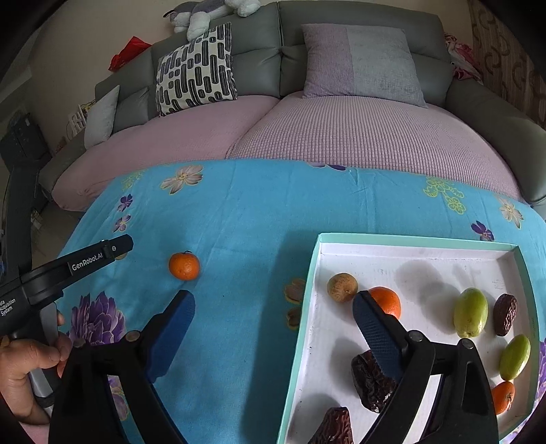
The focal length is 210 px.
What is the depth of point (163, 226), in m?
0.275
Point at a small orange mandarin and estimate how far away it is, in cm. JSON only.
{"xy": [184, 266], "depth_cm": 20.4}
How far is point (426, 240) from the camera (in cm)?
16.8
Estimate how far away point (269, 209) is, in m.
0.262
